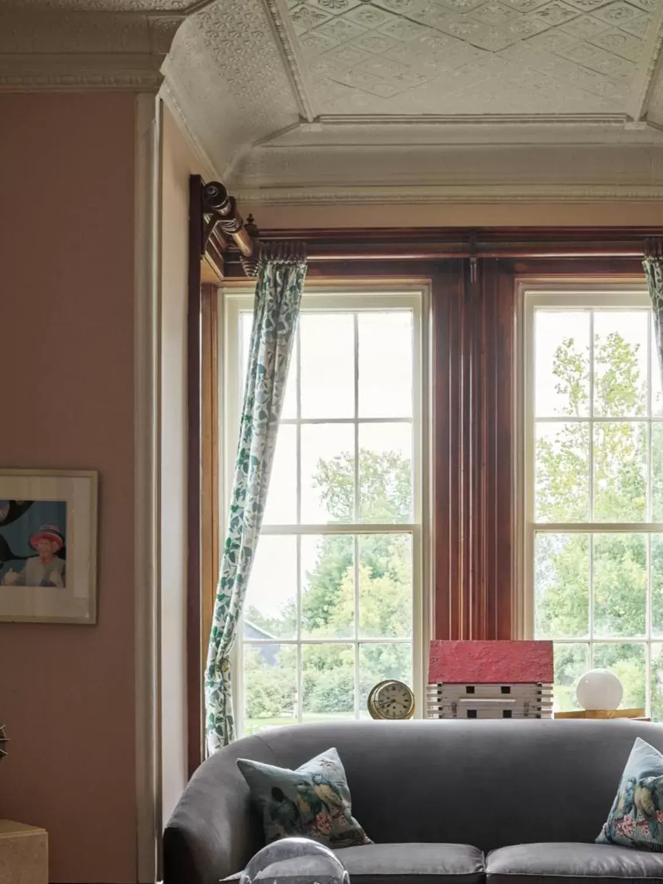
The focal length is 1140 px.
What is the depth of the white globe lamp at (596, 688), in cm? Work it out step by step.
Opposite edges: (575, 690), (623, 690)
Real size ≈ 23.3 cm
Size in pixels = 623 − 575 = 48 px
Depth = focal length × real size ÷ size in pixels = 1140 × 23.3 ÷ 48 = 553.4 cm
